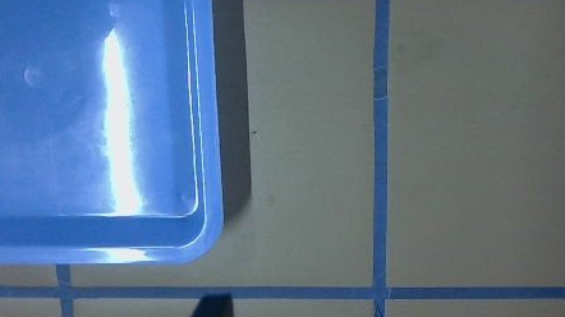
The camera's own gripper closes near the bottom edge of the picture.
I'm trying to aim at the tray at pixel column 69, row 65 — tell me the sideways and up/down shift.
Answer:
Left: 22.8 cm, up: 4.6 cm
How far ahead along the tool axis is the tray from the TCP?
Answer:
About 27.5 cm
